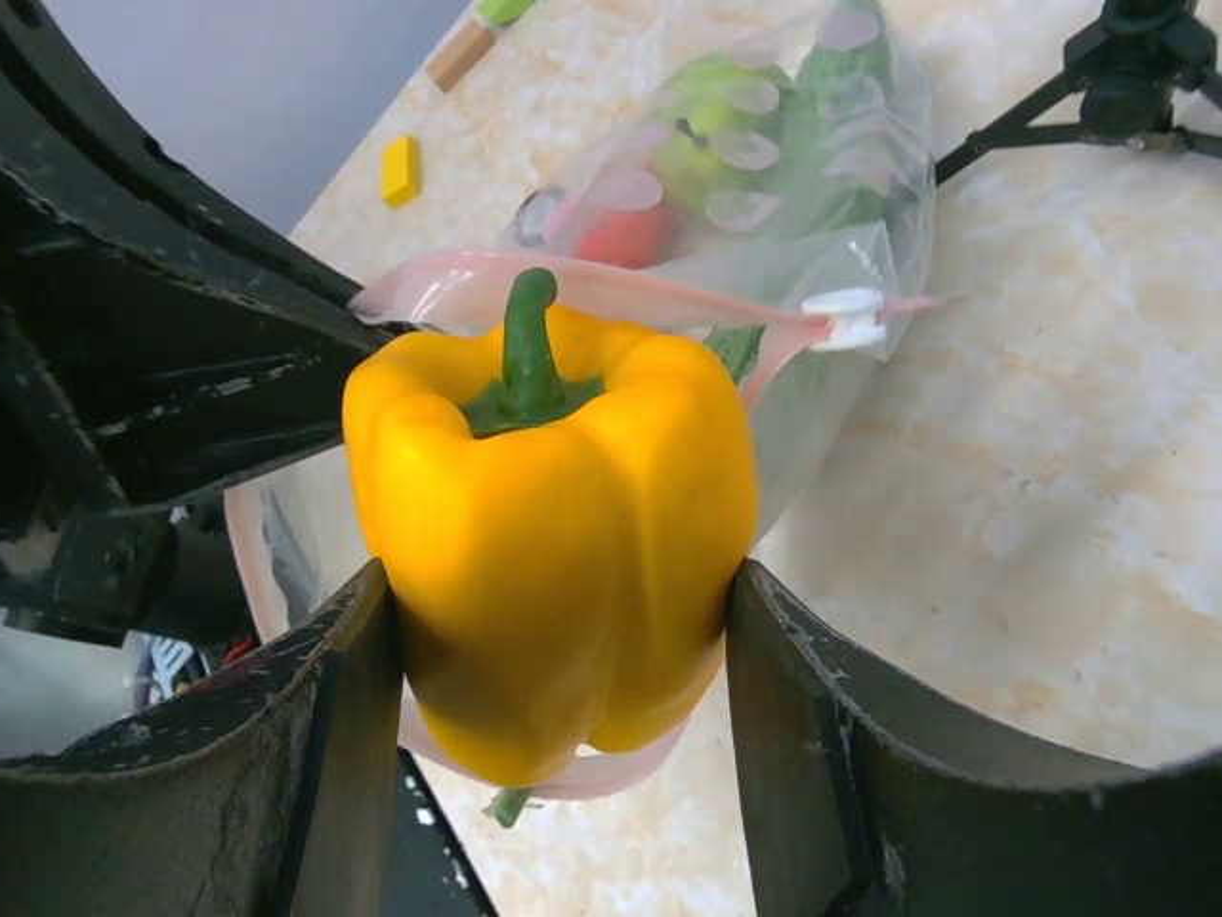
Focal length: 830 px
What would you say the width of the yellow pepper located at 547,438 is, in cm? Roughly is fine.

~6 cm

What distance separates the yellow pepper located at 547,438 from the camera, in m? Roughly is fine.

~0.12 m

